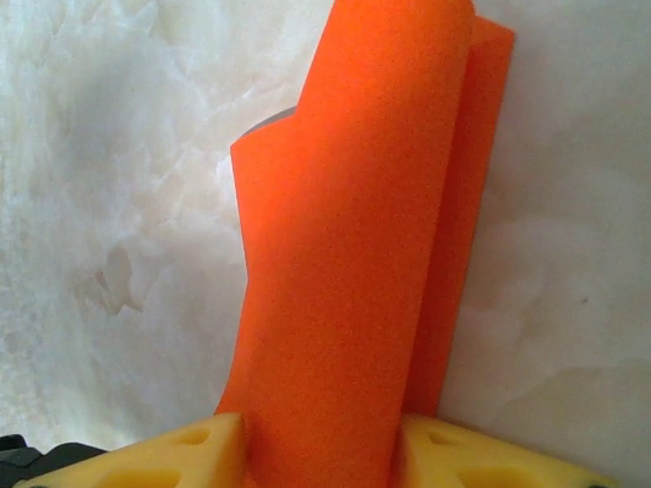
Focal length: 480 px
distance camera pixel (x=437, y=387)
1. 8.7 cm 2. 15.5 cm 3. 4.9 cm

1

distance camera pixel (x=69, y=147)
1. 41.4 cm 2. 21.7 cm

2

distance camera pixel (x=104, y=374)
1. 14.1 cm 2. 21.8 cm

2

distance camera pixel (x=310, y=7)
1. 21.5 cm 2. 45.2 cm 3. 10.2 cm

3

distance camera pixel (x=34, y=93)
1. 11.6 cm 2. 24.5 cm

2

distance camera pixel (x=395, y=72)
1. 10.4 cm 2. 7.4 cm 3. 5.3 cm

2

